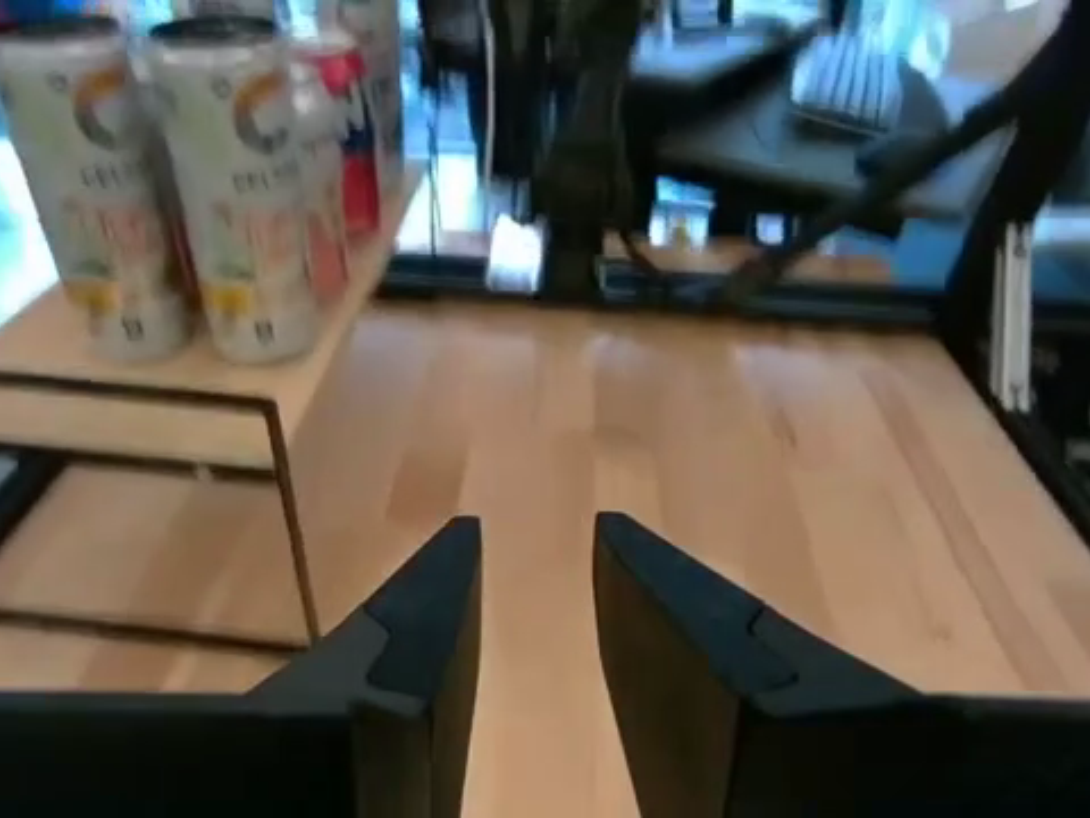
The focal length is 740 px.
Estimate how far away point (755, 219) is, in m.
0.90
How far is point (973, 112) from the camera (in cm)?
57.5
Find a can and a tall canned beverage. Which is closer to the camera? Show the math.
Can: pixel (321, 114), depth ≈ 38.0 cm
Tall canned beverage: pixel (219, 55), depth ≈ 28.9 cm
Comparison: 28.9 < 38.0
Answer: tall canned beverage
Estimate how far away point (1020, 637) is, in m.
0.43
